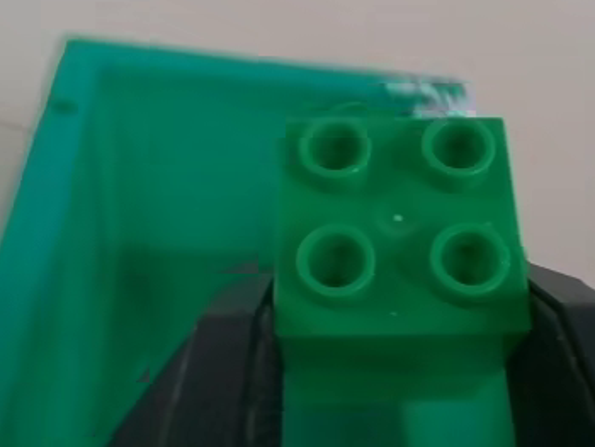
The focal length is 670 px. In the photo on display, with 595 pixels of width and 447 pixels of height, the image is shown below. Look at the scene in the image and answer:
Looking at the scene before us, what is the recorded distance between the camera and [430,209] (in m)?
0.086

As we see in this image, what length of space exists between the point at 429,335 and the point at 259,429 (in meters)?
0.024

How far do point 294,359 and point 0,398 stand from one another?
6.3 cm

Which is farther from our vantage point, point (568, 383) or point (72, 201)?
point (72, 201)

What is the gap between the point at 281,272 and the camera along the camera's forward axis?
3.32 inches

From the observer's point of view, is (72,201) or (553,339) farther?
(72,201)

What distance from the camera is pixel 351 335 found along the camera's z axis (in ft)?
0.260

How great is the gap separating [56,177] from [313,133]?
95 millimetres

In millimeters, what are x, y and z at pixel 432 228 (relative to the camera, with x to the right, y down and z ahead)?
(17, 1, 85)

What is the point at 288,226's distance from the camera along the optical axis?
8.7 cm

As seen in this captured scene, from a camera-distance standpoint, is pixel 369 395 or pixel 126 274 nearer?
pixel 369 395

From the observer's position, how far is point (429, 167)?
0.086 m

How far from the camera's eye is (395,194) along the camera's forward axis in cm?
8.7

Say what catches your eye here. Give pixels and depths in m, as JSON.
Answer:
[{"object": "studded block", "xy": [400, 247], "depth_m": 0.084}]

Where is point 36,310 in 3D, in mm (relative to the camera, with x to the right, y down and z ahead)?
(-53, 18, 141)

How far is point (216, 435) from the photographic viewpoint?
0.061 meters

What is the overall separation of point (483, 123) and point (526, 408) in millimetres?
38

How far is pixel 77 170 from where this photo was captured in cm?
17.1
